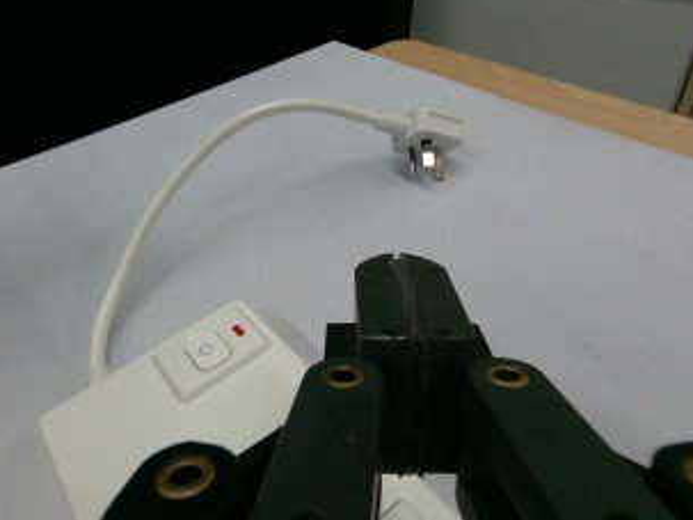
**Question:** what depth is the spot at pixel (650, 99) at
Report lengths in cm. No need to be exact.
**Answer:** 123 centimetres

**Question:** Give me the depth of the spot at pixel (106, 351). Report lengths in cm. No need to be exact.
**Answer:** 22 centimetres

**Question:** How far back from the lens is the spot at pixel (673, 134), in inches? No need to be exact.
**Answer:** 14 inches

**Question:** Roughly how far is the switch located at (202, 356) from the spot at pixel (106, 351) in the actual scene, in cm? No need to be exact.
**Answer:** 7 centimetres

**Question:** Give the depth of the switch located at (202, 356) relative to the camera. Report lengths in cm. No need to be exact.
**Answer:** 18 centimetres

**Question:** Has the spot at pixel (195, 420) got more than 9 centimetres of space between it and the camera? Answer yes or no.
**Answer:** yes

